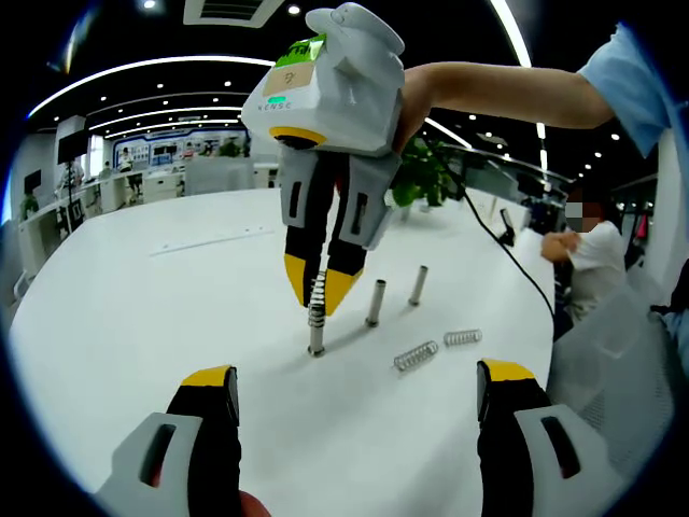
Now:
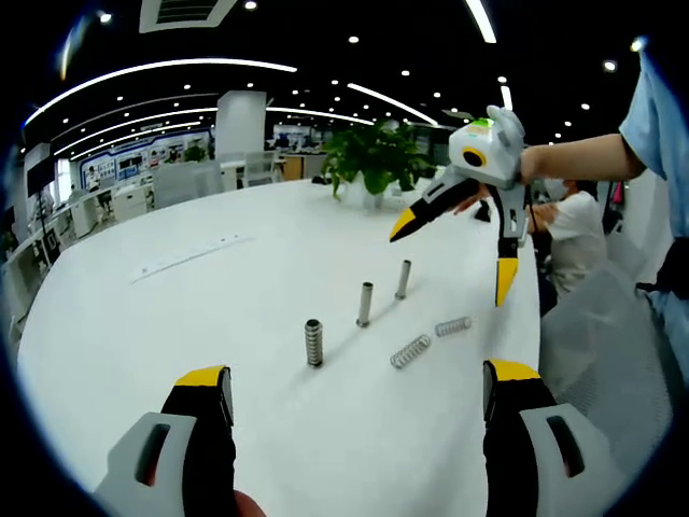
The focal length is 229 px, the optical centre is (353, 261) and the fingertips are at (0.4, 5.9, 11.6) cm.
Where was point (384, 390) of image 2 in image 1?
[385, 392]
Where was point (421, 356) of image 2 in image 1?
[426, 363]
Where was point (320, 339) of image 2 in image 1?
[322, 326]
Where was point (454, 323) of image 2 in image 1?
[465, 334]
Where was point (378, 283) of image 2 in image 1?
[393, 287]
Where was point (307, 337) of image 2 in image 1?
[310, 323]
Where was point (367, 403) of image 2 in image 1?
[364, 400]
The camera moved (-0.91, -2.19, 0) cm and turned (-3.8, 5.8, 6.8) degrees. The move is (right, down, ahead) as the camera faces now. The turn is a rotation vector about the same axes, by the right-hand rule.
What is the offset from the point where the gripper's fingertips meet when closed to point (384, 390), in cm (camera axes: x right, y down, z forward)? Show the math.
In image 1: (385, 392)
Lens distortion: too large to triangulate
Depth: about 19.3 cm
Right of the camera: about 3.0 cm
Down from the camera: about 12.4 cm
From the fingertips = (right, down, depth) - fingertips = (3.0, 12.4, 19.3) - (0.4, 5.9, 11.6) = (2.6, 6.5, 7.7) cm
Is that point where the fingertips would close? no
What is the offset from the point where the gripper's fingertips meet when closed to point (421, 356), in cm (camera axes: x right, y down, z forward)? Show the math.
In image 1: (426, 363)
Lens distortion: noticeable, but triangulation still works here
Corrected for the turn = (426, 363) rotated by (3.8, -5.8, -6.8) degrees = (410, 335)
Shift in y = 335 - 356 = -21 px
Pixels from centre = 335 - 261 = 74 px
Depth = (focal length * move down - pixels from centre * move ahead) / shift = (229 * (-2.19) - 74 * 0) / (-21) = (-501.51 - 0) / (-21) = -501.51 / (-21) = 23.9 cm
Right of the camera: about 7.8 cm
Down from the camera: about 11.0 cm
From the fingertips = (right, down, depth) - fingertips = (7.8, 11.0, 23.9) - (0.4, 5.9, 11.6) = (7.4, 5.1, 12.3) cm
Is that point where the fingertips would close? no
